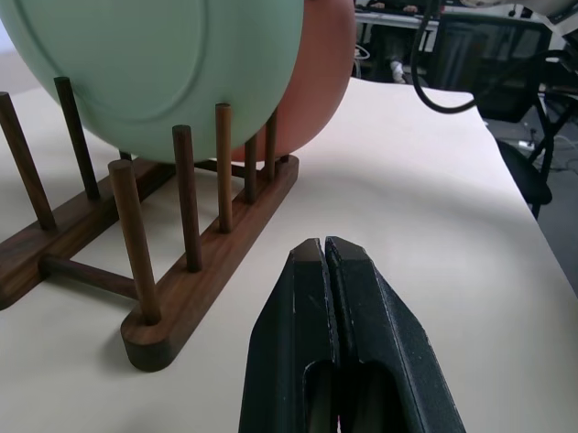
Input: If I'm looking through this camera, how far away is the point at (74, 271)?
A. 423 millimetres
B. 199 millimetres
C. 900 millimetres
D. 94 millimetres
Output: B.
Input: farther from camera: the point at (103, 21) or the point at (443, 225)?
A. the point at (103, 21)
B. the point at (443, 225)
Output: B.
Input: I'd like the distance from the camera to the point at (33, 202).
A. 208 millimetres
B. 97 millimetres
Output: A.
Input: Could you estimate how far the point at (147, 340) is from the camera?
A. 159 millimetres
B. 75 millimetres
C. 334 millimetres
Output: A.
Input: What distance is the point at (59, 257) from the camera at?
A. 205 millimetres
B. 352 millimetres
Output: A.
